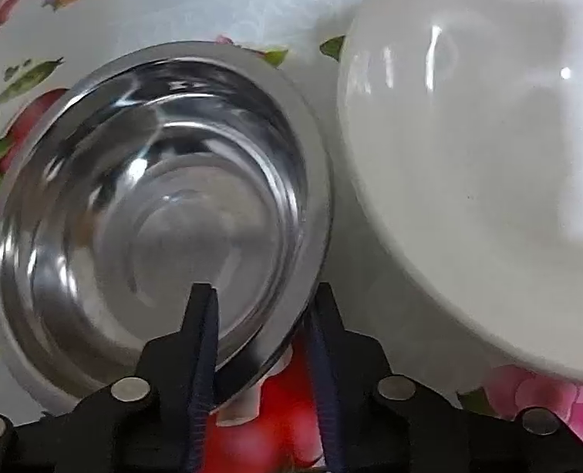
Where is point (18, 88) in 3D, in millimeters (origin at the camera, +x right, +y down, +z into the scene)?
(-165, -86, 243)

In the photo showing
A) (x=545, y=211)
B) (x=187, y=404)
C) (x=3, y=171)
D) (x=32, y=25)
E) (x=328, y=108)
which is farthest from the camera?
(x=32, y=25)

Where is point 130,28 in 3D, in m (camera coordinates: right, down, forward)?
(-0.086, -0.111, 0.227)

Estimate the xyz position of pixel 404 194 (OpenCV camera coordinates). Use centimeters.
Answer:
(2.1, -0.8, 8.8)

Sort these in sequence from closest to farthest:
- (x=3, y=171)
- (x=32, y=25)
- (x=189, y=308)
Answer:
(x=189, y=308), (x=3, y=171), (x=32, y=25)

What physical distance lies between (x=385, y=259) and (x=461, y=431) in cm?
8.3

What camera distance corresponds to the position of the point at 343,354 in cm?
9.6

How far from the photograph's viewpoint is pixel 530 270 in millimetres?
133

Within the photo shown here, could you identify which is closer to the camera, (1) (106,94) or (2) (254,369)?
(2) (254,369)

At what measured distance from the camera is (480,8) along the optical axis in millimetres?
101

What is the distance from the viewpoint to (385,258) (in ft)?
0.49

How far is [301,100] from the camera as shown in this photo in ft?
0.43

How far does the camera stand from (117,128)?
16.3 cm

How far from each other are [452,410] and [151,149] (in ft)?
0.45

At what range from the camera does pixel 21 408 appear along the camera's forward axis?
17.1 cm

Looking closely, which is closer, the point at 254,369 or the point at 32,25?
the point at 254,369

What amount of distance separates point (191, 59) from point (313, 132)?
0.174 feet

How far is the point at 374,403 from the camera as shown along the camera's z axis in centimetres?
8.1

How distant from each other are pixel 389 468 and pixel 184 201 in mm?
125

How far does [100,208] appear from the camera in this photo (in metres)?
0.17

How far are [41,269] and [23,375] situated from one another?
1.76 inches

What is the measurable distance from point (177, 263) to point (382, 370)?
97 mm
